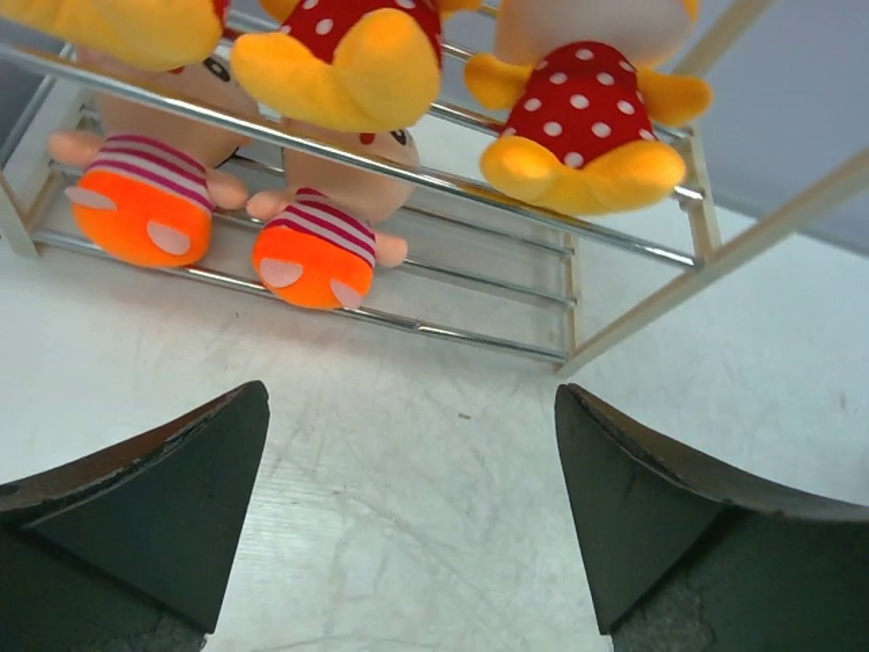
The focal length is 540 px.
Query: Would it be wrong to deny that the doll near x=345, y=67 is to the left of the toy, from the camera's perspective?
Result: yes
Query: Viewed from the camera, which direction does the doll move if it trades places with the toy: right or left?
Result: right
